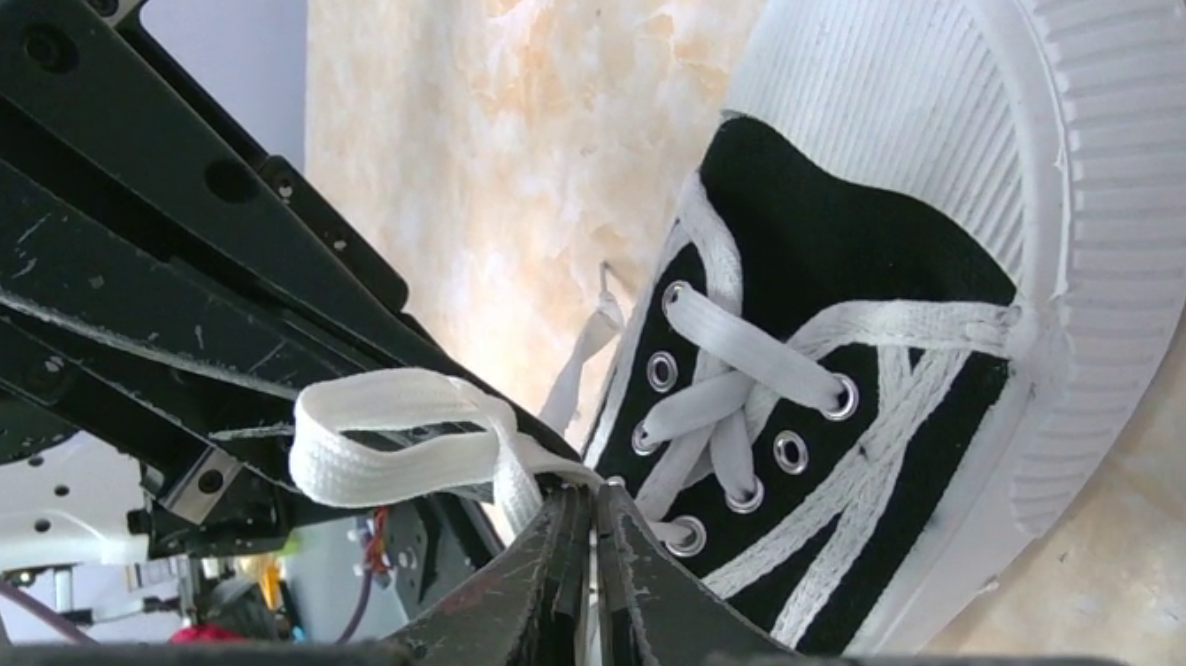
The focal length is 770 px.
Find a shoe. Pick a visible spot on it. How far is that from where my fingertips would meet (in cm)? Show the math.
Where the fingertips would meet: at (585, 500), depth ≈ 14.9 cm
Shoe: at (894, 340), depth ≈ 12.7 cm
Ahead = object depth - fingertip depth = 12.7 - 14.9 = -2.2 cm
Right of the fingertips ≈ 5.2 cm
Down from the fingertips ≈ -2.9 cm
Straight-line distance = sqrt(ahead^2 + right^2 + down^2) = sqrt((-2.2)^2 + 5.2^2 + (-2.9)^2) = 6.3 cm
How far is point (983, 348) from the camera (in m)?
0.120
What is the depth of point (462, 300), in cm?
38.8
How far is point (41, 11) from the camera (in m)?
0.124
